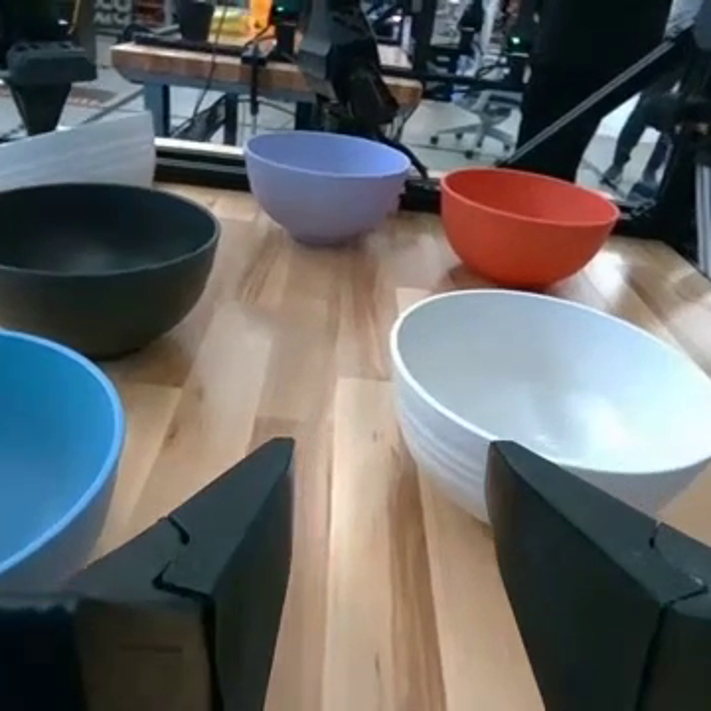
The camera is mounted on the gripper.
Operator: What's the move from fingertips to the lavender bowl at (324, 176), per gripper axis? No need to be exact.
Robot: 3 cm left, 2 cm up and 43 cm forward
